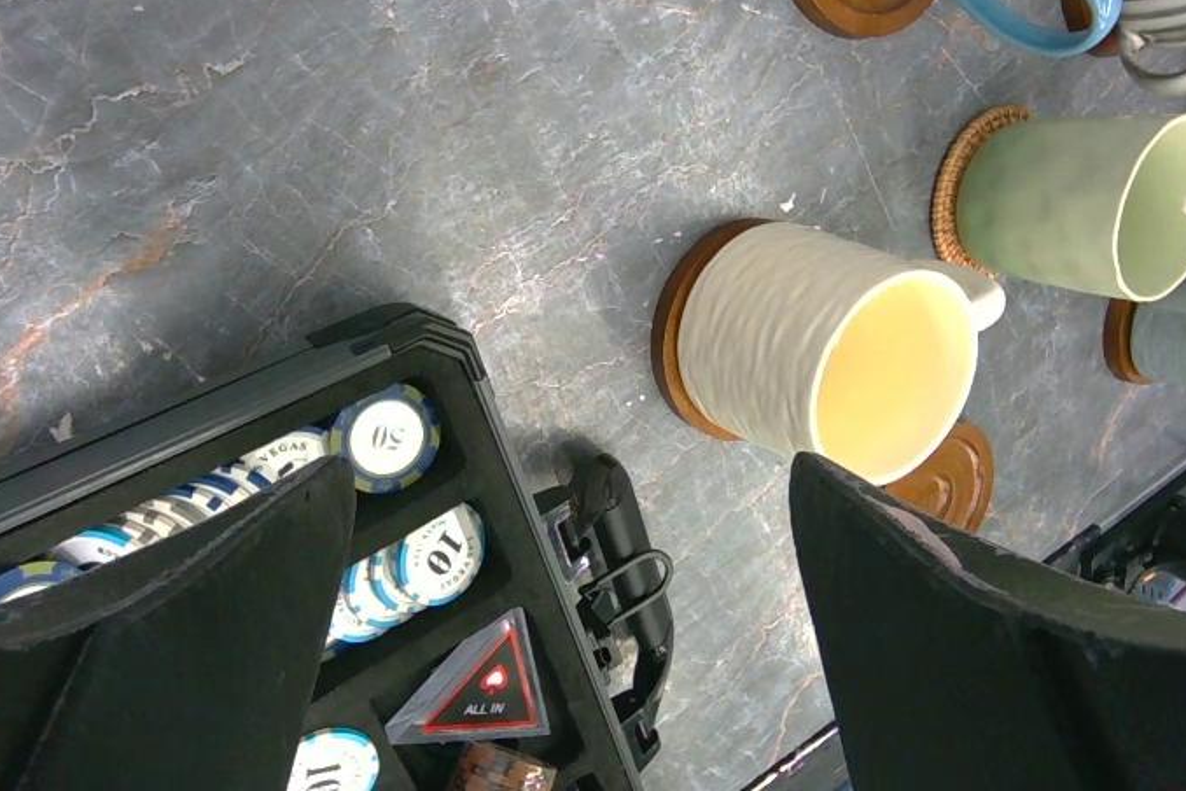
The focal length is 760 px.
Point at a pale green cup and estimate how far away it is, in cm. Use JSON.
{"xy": [1087, 196], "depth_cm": 34.5}
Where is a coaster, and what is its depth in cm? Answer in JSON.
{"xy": [861, 2], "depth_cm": 34.3}
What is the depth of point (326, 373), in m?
0.238
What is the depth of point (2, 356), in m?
0.239
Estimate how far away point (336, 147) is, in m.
0.268
